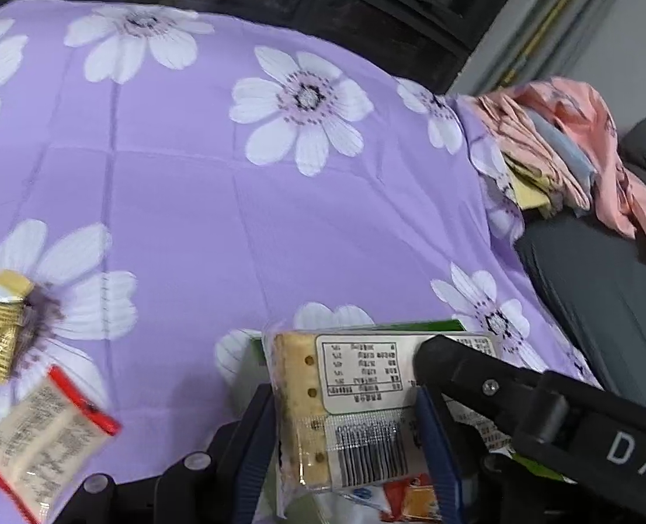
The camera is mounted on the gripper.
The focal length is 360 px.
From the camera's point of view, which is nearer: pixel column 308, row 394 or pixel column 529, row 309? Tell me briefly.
Pixel column 308, row 394 is in front.
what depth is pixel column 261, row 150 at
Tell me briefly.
I'd estimate 502 mm.
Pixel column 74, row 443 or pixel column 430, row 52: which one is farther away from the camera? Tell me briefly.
Probably pixel column 430, row 52.
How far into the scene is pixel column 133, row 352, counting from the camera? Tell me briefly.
About 239 mm from the camera.
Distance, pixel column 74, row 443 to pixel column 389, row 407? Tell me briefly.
approx 193 mm
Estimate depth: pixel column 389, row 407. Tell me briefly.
110 mm or so.
